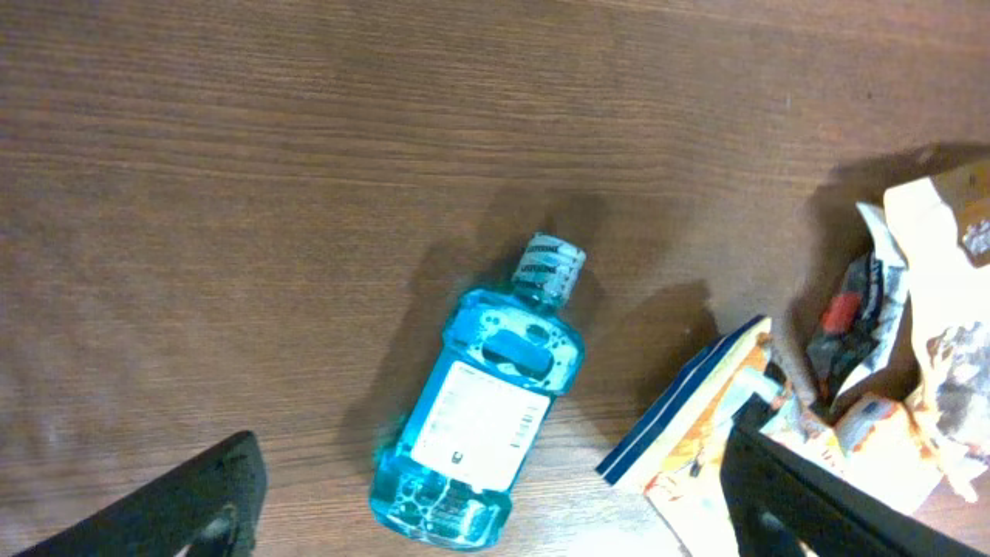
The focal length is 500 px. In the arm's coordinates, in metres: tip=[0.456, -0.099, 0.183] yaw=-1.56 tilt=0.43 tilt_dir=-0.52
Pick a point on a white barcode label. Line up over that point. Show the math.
White barcode label: pixel (486, 416)
Spot straight below the gripper: (416, 308)
Error right in the picture: about 0.032 m
Error up in the picture: about -0.052 m
Picture right, in the arm's axes = (cos(yaw), sin(yaw)) = (cos(-1.56), sin(-1.56)) = (0.011, -1.000)
Picture up, in the arm's axes = (-sin(yaw), cos(yaw)) = (1.000, 0.011)
Move = error right * picture right + error up * picture up = 0.032 * (0.011, -1.000) + (-0.052) * (1.000, 0.011) = (-0.052, -0.033) m
Target = tip + move = (0.456, -0.099) + (-0.052, -0.033) = (0.404, -0.132) m
Distance to move = sqrt((-0.052)^2 + (-0.033)^2) = 0.062 m
Already lined up (within 0.02 m)? 0.062 >= 0.02, so no
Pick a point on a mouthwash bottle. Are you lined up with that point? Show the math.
Mouthwash bottle: pixel (511, 358)
Spot straight below the gripper: (416, 308)
Error right in the picture: about 0.045 m
Error up in the picture: about -0.021 m
Picture right, in the arm's axes = (cos(yaw), sin(yaw)) = (cos(-1.56), sin(-1.56)) = (0.011, -1.000)
Picture up, in the arm's axes = (-sin(yaw), cos(yaw)) = (1.000, 0.011)
Move = error right * picture right + error up * picture up = 0.045 * (0.011, -1.000) + (-0.021) * (1.000, 0.011) = (-0.021, -0.045) m
Target = tip + move = (0.456, -0.099) + (-0.021, -0.045) = (0.435, -0.144) m
Distance to move = sqrt((-0.021)^2 + (-0.045)^2) = 0.050 m
Lined up (within 0.02 m)? 0.050 >= 0.02, so no
